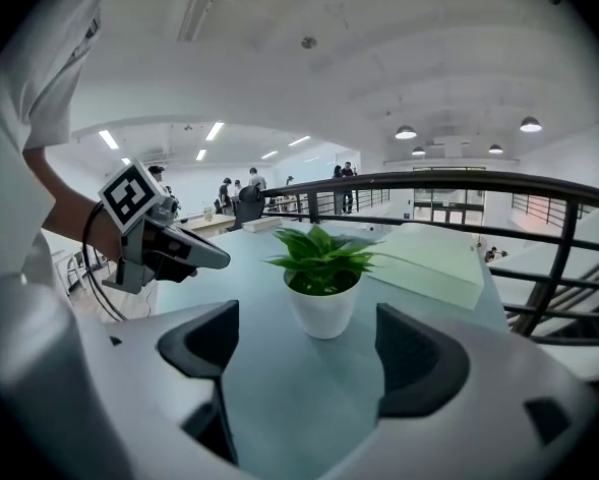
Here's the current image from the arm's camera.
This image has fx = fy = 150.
Query: What's the camera's distance to the surface at (290, 125)?
Result: 244.2 cm.
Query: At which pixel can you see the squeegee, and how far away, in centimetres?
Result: No squeegee in view.
Query: Say how far the pot at pixel (321, 306) is from the surface at (401, 134).
Result: 424.3 cm.
Query: What's the camera depth reading for the surface at (300, 303)?
Result: 17.7 cm.
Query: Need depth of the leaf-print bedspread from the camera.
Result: No leaf-print bedspread visible.
